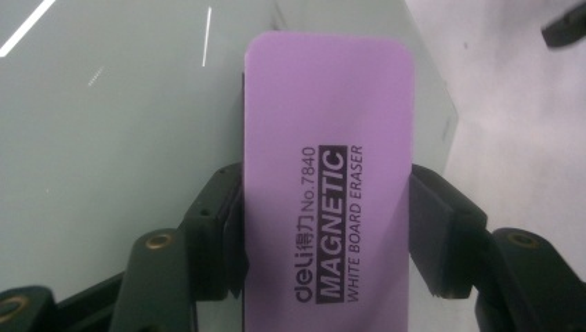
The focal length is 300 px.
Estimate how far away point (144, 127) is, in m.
0.105
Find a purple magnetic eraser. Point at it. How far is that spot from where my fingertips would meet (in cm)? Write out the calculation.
Where the fingertips would meet: at (318, 186), depth ~ 11.4 cm
Purple magnetic eraser: at (328, 83), depth ~ 8.1 cm
Forward = object depth - fingertip depth = 8.1 - 11.4 = -3.3 cm
Right of the fingertips ~ 0.0 cm
Down from the fingertips ~ -3.0 cm
Distance = sqrt(forward**2 + right**2 + down**2) = sqrt((-3.3)**2 + 0.0**2 + (-3.0)**2) = 4.5 cm
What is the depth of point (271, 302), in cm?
7.8
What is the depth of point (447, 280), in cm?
7.0
